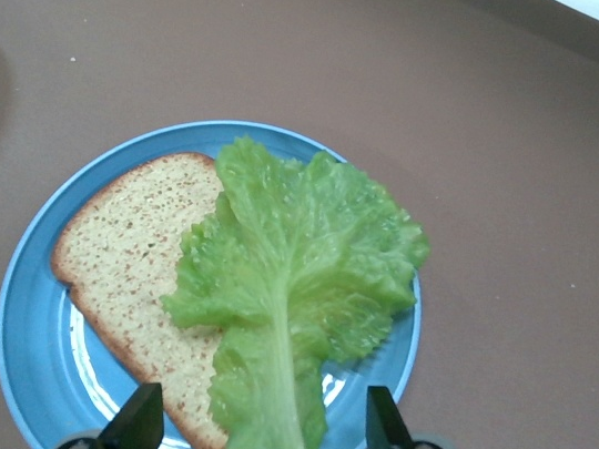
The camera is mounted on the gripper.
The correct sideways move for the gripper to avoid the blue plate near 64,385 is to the right.
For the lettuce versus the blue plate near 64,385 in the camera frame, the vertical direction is up.
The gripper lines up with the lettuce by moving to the right.
